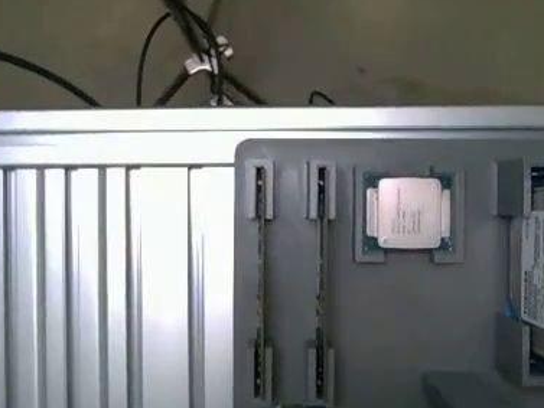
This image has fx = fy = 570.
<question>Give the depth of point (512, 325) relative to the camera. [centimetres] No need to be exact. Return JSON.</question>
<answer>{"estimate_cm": 33}</answer>
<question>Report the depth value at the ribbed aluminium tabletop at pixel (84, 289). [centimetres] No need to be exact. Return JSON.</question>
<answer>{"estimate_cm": 36}</answer>
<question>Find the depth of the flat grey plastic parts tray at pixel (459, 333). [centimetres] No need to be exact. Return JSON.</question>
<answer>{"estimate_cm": 35}</answer>
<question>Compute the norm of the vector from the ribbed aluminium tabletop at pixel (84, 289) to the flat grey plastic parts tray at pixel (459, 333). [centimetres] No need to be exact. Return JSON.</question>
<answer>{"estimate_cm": 24}</answer>
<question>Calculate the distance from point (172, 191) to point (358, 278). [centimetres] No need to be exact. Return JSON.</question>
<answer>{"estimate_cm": 13}</answer>
